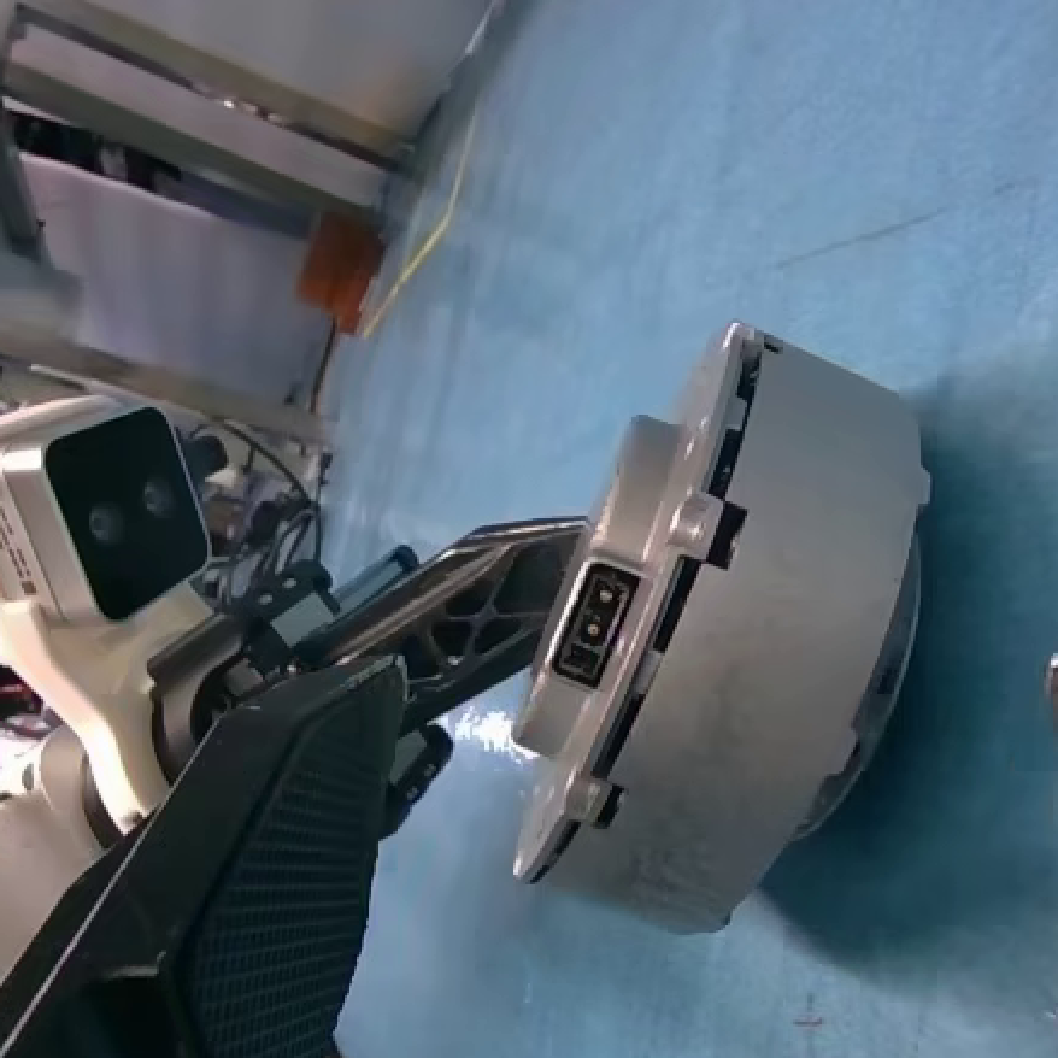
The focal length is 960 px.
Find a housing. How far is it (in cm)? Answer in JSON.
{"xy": [786, 654], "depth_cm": 11.5}
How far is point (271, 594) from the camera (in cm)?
20.4
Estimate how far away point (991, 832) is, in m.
0.125
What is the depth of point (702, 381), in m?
0.133
